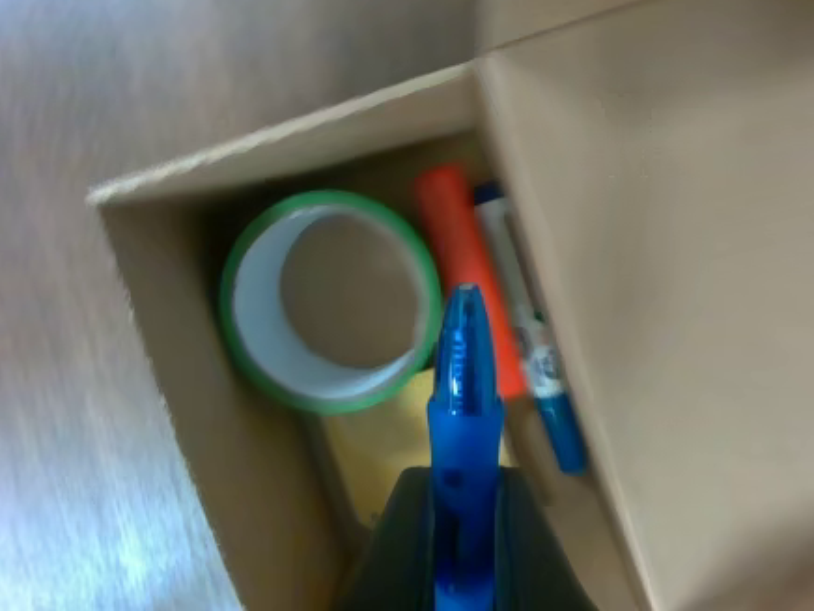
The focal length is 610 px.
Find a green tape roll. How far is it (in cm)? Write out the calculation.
Position in the image: (327, 387)
Edges: (250, 223), (407, 380)
Size in pixels = √((407 - 250)² + (380 - 223)²) = 222 px
Real size ≈ 8.8 cm
Depth = focal length × real size / size in pixels = 610 × 8.8 / 222 = 24.2 cm
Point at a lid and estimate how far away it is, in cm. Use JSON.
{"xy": [762, 118], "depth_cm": 18.1}
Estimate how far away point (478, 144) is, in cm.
28.1
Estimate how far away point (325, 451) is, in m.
0.29
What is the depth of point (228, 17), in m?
0.28
